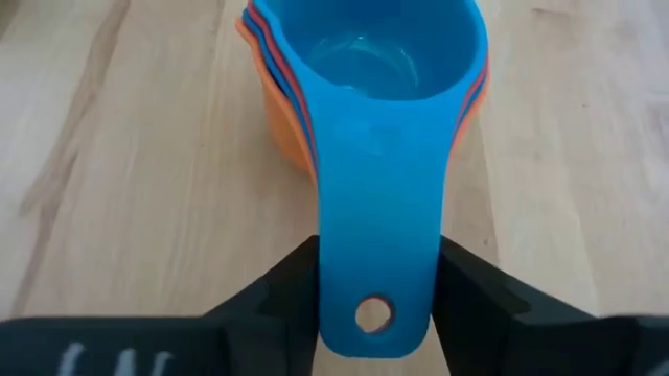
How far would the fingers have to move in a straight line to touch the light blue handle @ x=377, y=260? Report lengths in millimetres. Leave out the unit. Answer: 23
